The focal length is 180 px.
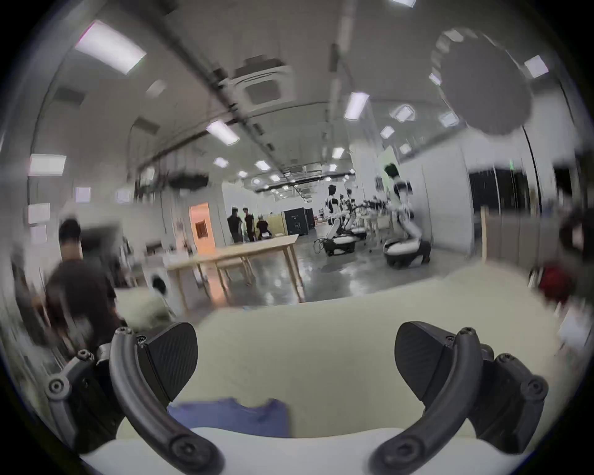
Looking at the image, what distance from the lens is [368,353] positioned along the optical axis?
500 millimetres

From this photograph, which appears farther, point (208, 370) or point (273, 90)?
point (273, 90)

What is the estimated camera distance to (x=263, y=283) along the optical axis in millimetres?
3005

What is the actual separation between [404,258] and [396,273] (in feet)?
0.800

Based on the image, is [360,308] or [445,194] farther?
[445,194]

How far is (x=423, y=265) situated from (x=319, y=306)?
1.924m

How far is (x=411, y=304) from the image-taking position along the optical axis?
0.696 meters

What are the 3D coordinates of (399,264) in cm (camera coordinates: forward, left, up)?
(220.1, -143.7, -37.7)

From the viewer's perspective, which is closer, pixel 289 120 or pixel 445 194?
pixel 445 194

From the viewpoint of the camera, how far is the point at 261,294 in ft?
8.301

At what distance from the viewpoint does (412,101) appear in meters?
4.561

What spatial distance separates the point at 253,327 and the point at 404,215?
234.1 cm

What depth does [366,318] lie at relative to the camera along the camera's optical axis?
718 millimetres

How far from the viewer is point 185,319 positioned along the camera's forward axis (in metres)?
1.979

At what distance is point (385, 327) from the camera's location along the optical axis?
61.4cm

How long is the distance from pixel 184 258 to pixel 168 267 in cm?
32.7

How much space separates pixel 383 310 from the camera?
2.428 ft

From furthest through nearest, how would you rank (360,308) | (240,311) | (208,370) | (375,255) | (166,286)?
(375,255), (166,286), (240,311), (360,308), (208,370)

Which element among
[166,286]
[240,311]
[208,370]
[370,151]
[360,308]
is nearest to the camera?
[208,370]

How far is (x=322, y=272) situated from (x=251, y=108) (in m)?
3.306

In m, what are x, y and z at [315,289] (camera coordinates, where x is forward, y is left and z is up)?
(2.300, -0.238, -0.690)

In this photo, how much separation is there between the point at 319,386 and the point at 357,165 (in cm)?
597.4

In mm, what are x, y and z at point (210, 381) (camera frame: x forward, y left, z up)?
(471, 332, -552)
